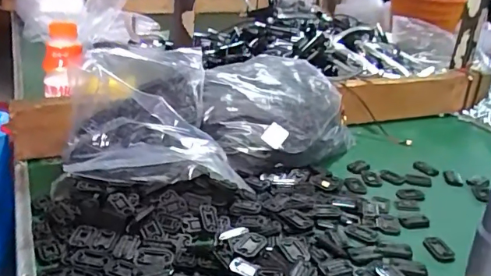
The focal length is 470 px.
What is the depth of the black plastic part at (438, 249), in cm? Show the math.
Endpoints: (427, 237), (451, 262)
True size ≈ 4.4 cm
Size in the image = √((451 - 427)² + (262 - 237)²) = 35 px
Distance = focal length · true size / size in the image = 470 · 4.4 / 35 = 59.1 cm
